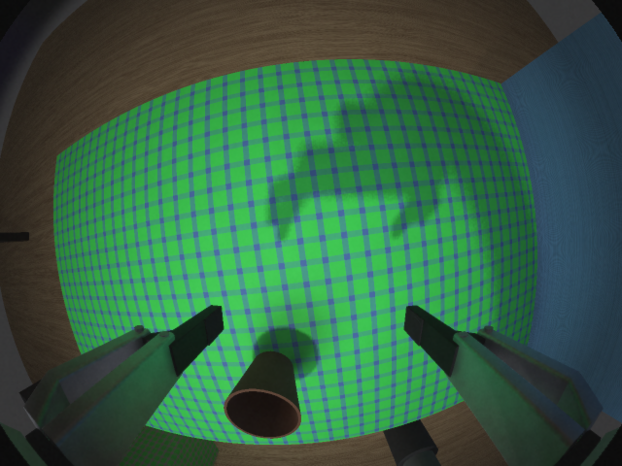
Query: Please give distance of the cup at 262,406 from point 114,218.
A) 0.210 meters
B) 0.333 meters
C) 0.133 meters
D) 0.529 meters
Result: B
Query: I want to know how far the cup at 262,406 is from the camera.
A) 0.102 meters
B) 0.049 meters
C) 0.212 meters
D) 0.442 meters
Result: C
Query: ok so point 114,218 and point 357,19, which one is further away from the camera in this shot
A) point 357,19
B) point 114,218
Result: A
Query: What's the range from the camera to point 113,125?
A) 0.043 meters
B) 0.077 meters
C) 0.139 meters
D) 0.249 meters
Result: D
